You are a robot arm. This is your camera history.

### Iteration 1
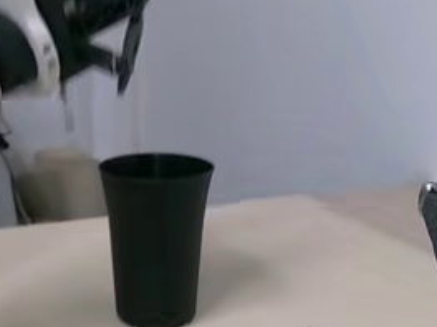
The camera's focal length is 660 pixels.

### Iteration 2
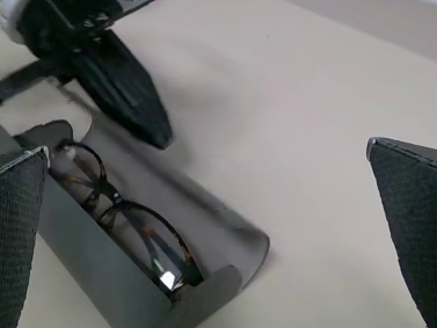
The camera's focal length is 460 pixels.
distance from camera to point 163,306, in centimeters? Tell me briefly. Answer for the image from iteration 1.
Roughly 49.4 centimeters from the viewpoint.

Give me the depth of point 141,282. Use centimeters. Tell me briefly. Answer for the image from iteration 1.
About 48.8 centimeters from the camera.

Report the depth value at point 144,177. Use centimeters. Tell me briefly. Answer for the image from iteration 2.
Somewhere near 27.1 centimeters.

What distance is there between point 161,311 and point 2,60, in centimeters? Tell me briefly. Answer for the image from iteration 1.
It's about 22.8 centimeters.

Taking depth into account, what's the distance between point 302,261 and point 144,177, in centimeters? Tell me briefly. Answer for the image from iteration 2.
It's about 10.0 centimeters.

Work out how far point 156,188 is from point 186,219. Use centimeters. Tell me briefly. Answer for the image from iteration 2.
Just about 2.7 centimeters.

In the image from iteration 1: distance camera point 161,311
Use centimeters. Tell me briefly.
I'd estimate 49.5 centimeters.

